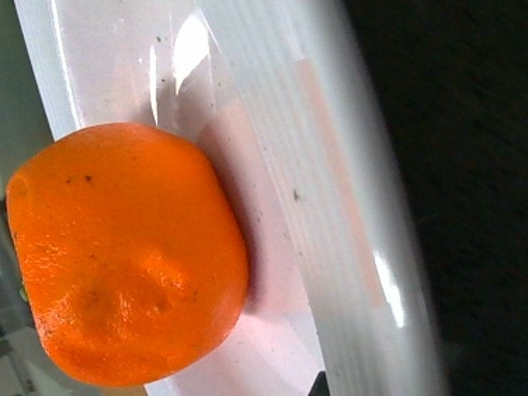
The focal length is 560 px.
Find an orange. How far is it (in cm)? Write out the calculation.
Position in the image: (129, 239)
Endpoints: (95, 127), (166, 375)
Span in the image = sqrt((166 - 95)^2 + (375 - 127)^2) = 258 px
Actual span ≈ 6.6 cm
Depth = focal length * actual span / span in the image = 560 * 6.6 / 258 = 14.3 cm
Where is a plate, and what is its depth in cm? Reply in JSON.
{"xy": [257, 54], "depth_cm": 6.2}
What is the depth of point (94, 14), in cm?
16.8
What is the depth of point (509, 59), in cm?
10.4
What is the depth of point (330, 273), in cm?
6.5
